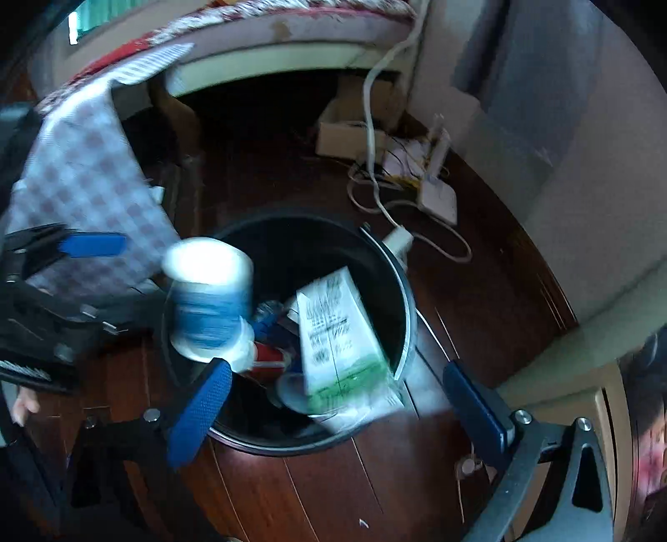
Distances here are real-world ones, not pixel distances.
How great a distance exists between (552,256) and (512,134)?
1.066 feet

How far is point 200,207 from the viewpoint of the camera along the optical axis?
48.8cm

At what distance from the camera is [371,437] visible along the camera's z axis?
0.370 m

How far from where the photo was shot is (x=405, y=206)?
0.615 meters

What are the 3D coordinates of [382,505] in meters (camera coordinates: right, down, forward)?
(0.077, 0.364, 0.309)

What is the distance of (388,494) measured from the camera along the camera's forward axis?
320 millimetres

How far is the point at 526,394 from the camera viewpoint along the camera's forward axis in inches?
10.35

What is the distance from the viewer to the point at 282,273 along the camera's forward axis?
34.5 cm

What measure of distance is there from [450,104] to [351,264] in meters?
0.707

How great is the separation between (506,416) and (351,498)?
1.288ft

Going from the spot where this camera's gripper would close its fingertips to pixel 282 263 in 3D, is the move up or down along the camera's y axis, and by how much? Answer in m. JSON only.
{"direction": "up", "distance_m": 0.068}

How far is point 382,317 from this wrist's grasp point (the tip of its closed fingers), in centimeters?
14.3

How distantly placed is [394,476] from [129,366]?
1.807 feet

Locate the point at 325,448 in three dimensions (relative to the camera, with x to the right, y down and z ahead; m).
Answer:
(-0.008, 0.115, 0.158)

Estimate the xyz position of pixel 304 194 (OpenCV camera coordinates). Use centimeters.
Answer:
(-8.1, -24.0, 62.1)

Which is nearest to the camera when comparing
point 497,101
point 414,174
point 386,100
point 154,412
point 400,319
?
point 154,412

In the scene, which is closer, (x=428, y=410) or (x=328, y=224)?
(x=328, y=224)

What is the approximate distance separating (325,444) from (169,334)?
16.8 cm

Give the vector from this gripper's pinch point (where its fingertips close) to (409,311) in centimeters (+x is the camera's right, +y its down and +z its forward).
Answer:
(6.3, -1.6, 8.5)

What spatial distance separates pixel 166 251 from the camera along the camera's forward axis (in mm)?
244

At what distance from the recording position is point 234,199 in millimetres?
605

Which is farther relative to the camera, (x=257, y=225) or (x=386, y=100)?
(x=386, y=100)

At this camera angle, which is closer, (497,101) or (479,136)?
(497,101)

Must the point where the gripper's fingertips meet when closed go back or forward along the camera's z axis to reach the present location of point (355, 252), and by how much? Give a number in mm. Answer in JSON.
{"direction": "forward", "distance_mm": 145}

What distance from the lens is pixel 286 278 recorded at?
35.3 centimetres

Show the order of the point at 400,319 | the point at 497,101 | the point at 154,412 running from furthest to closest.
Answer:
the point at 497,101 → the point at 400,319 → the point at 154,412

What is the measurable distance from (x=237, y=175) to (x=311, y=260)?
0.511 meters
